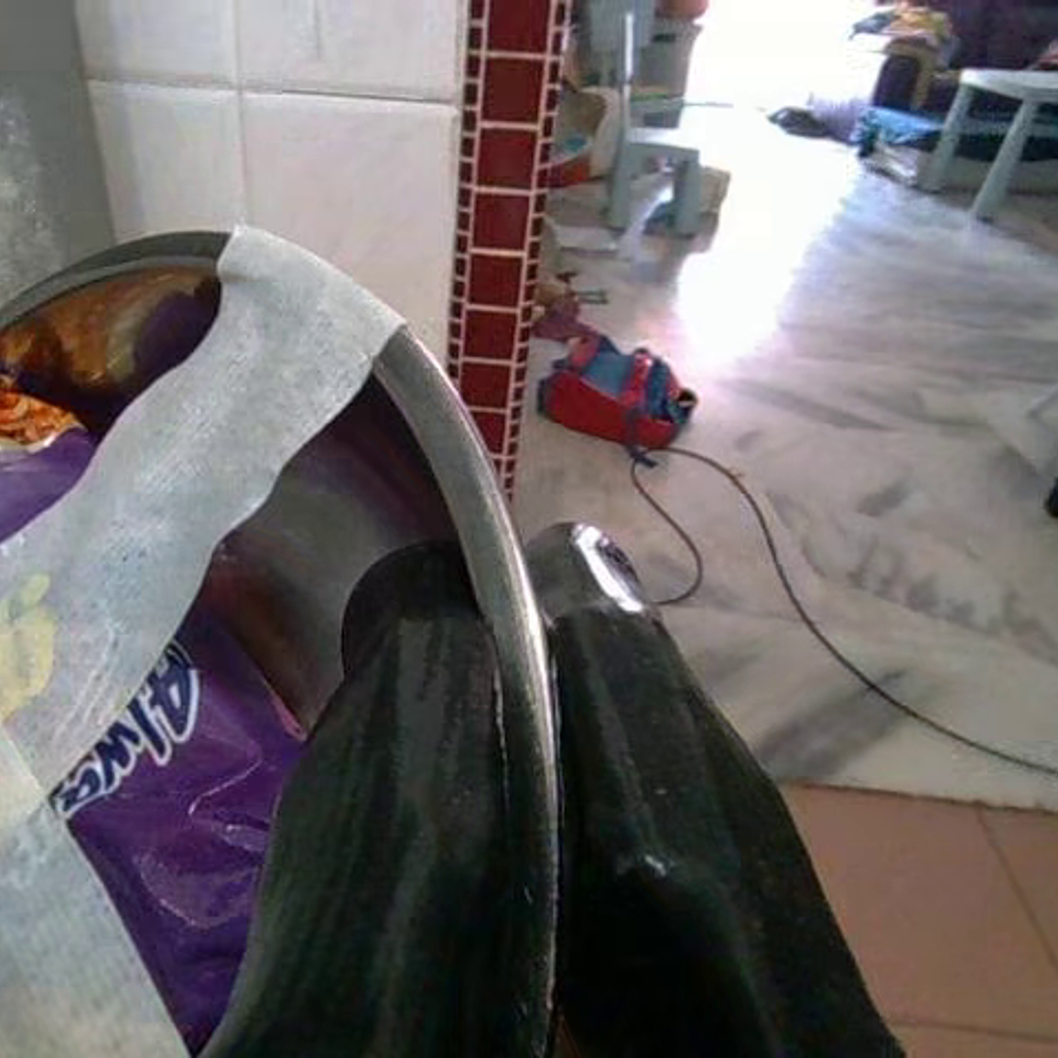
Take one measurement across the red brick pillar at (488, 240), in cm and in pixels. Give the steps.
Real span ≈ 7.1 cm
Edge pixels: (456, 237), (539, 247)
Apparent span = √((539 - 456)² + (247 - 237)²) = 84 px
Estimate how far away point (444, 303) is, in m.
0.795
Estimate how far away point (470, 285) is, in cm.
77.2
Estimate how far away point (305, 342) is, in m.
0.102
